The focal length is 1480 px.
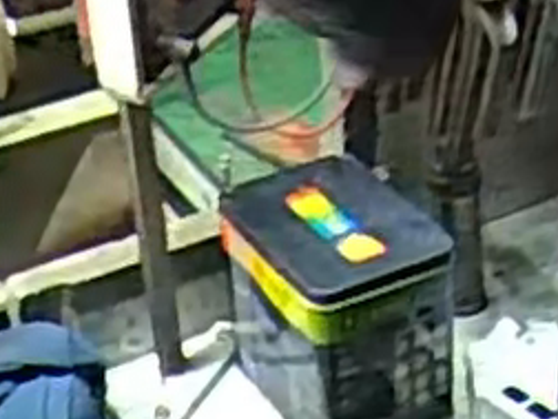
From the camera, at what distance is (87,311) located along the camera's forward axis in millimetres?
930

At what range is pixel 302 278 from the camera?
0.815 m

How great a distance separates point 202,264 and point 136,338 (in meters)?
0.064

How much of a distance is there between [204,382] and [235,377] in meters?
0.020

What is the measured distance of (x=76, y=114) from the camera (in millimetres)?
1498

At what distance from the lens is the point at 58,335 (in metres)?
0.909

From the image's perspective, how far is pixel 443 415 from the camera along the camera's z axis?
2.915 ft

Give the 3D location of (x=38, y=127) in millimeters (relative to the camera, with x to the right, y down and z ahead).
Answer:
(-243, -83, 1505)

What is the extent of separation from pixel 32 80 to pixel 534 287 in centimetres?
61.7

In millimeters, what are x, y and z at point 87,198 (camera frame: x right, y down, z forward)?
(-224, -13, 1734)

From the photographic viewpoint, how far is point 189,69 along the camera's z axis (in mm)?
742

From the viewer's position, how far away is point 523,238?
105.5 cm

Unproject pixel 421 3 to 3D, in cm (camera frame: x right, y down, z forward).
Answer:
(3.7, -5.3, 38.3)

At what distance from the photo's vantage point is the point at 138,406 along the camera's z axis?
0.927 m

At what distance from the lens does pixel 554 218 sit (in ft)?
3.499

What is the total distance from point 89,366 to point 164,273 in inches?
3.11
